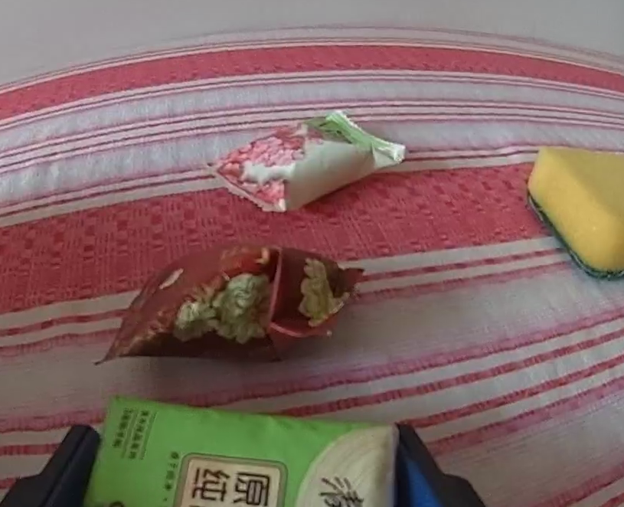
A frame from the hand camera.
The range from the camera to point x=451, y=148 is 9.1 inches.
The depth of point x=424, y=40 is 14.1 inches.
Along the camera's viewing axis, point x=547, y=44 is 16.7 inches out.
